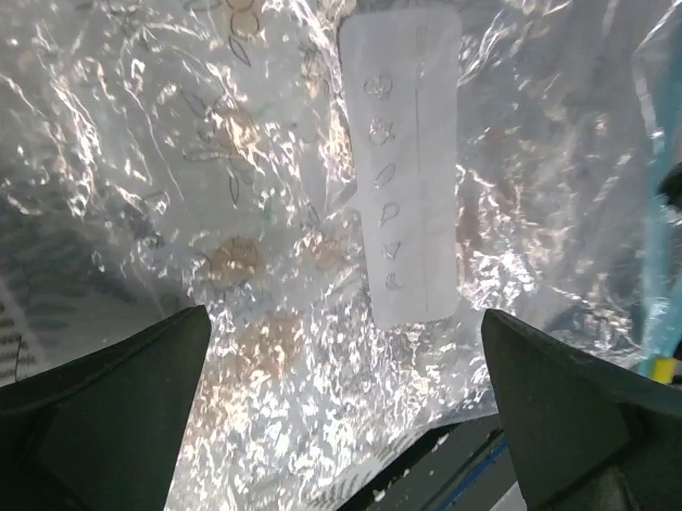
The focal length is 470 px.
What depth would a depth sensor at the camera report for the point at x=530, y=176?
25.0 cm
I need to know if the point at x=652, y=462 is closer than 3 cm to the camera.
no
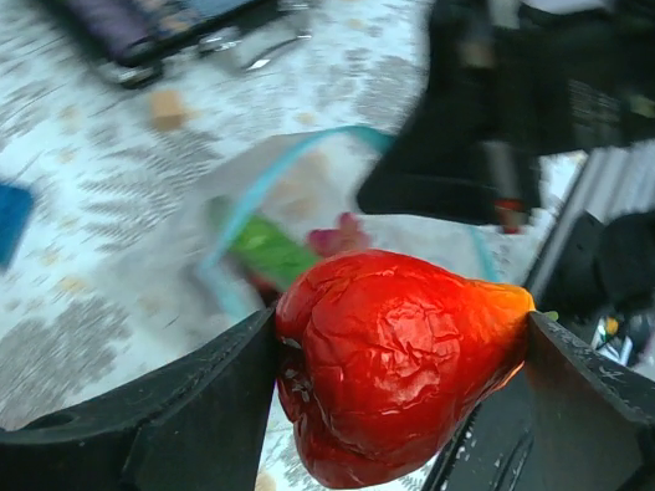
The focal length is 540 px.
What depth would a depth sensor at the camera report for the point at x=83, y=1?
48.2 cm
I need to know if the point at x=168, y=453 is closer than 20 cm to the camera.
yes
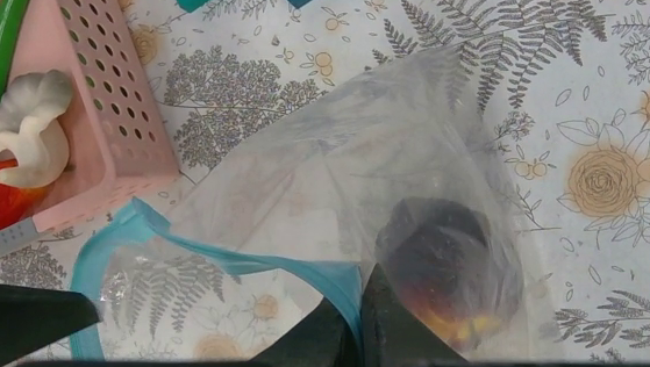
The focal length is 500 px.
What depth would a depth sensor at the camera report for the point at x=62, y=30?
30.6 cm
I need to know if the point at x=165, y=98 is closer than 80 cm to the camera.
yes
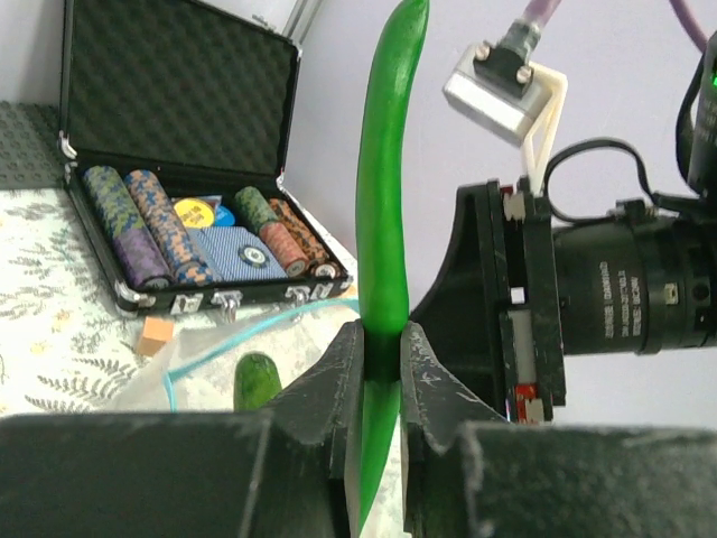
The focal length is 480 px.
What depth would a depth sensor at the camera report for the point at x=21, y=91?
58.4 cm
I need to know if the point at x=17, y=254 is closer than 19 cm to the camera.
no
